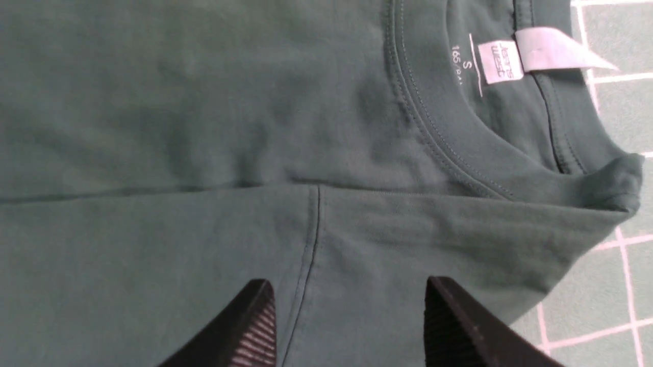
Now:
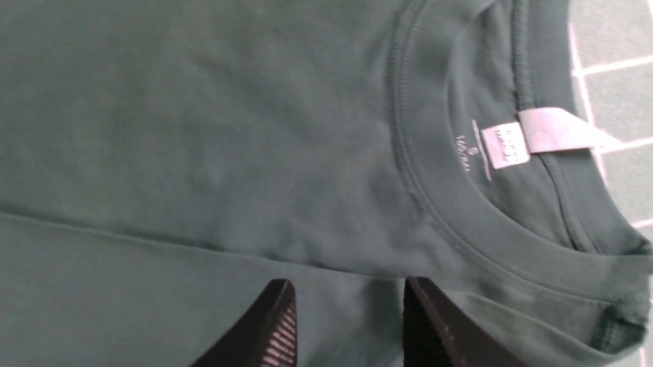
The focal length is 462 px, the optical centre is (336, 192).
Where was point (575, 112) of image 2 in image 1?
[571, 37]
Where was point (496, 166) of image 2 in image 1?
[489, 81]
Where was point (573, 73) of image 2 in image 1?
[572, 3]
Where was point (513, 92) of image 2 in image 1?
[511, 13]
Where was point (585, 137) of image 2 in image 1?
[580, 58]
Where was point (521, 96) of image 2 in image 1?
[519, 16]
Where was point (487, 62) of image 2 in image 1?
out of view
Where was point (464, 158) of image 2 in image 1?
[458, 70]
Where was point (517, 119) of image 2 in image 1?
[514, 39]
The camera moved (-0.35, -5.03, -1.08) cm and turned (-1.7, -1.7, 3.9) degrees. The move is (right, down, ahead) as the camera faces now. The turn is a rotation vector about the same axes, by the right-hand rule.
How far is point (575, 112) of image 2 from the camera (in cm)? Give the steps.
In image 1: (571, 37)
Lens distortion: small
Corrected for the turn = (571, 37) rotated by (1.7, 1.7, -3.9) degrees = (579, 2)
Parallax in y = 2 - 112 = -110 px
Pixels from centre = 2 - 192 = -190 px
Depth = (focal length × move down - pixels from centre × move ahead) / parallax = (462 × (-5.03) - (-190) × (-1.08)) / (-110) = (-2323.86 - 205.2) / (-110) = -2529.06 / (-110) = 23.0 cm
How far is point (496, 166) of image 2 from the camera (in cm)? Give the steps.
In image 1: (489, 81)
Lens distortion: small
Corrected for the turn = (489, 81) rotated by (1.7, 1.7, -3.9) degrees = (497, 54)
Parallax in y = 54 - 166 = -112 px
Pixels from centre = 54 - 192 = -138 px
Depth = (focal length × move down - pixels from centre × move ahead) / parallax = (462 × (-5.03) - (-138) × (-1.08)) / (-112) = (-2323.86 - 149.04) / (-112) = -2472.9 / (-112) = 22.1 cm
